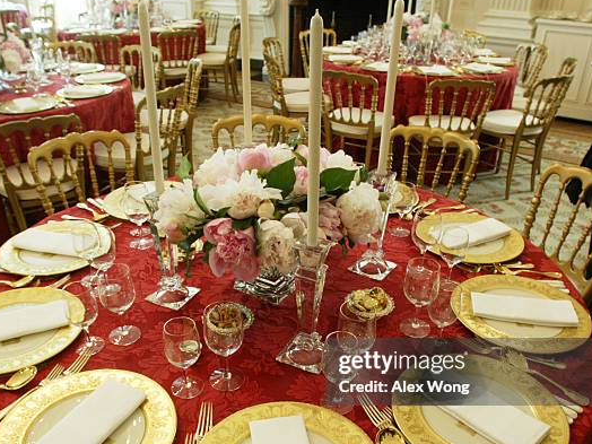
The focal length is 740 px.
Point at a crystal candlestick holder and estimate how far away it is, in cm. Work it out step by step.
Location: (307, 307)
Opposite edges: (302, 368), (319, 241)
Size in pixels = √((319 - 302)² + (368 - 241)²) = 128 px
Physical size ≈ 22.0 cm
Depth = focal length × physical size / size in pixels = 740 × 22.0 / 128 = 127.2 cm
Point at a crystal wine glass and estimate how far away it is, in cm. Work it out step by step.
Location: (224, 341)
Opposite edges: (222, 303), (227, 391)
Size in pixels = √((227 - 222)² + (391 - 303)²) = 88 px
Physical size ≈ 14.3 cm
Depth = focal length × physical size / size in pixels = 740 × 14.3 / 88 = 120.2 cm
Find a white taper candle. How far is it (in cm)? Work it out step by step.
Location: (315, 128)
Opposite edges: (311, 245), (318, 10)
Size in pixels = √((318 - 311)² + (245 - 10)²) = 235 px
Physical size ≈ 36.0 cm
Depth = focal length × physical size / size in pixels = 740 × 36.0 / 235 = 113.4 cm
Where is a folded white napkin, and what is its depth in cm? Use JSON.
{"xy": [79, 433], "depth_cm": 110.8}
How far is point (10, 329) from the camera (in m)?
1.32
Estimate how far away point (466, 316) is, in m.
1.37
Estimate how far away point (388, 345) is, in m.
1.30
